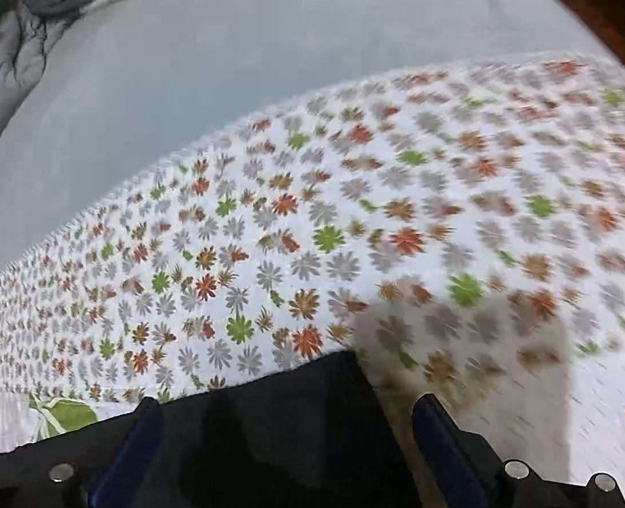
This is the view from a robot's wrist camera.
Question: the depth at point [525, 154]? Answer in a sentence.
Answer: I'd estimate 14 cm.

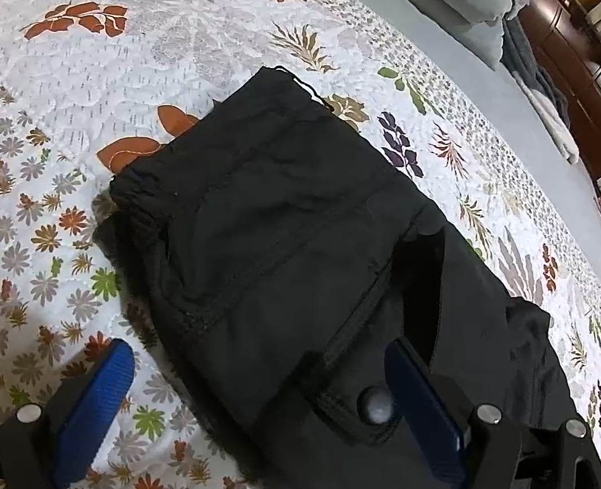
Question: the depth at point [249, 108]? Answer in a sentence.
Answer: I'd estimate 18 cm.

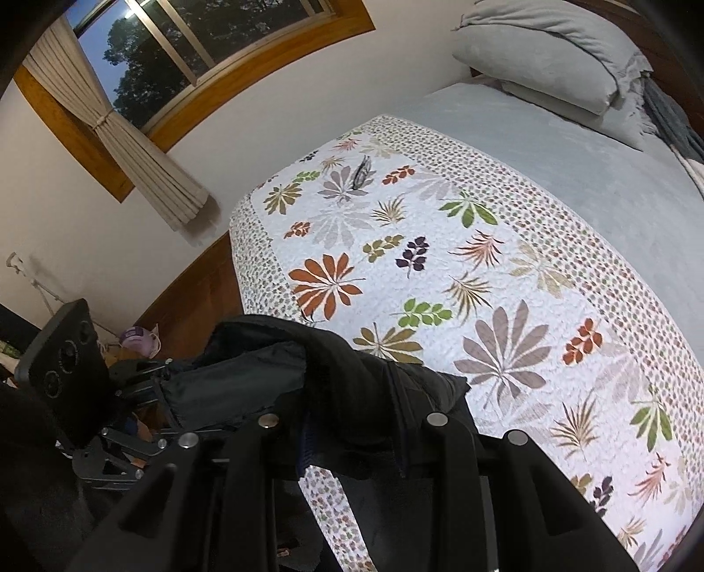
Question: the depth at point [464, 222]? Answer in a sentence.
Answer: I'd estimate 54 cm.

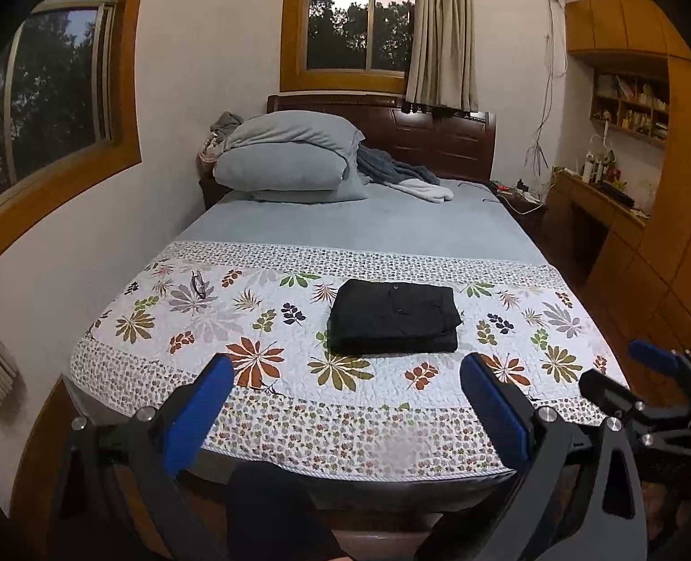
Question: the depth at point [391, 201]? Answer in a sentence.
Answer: I'd estimate 148 cm.

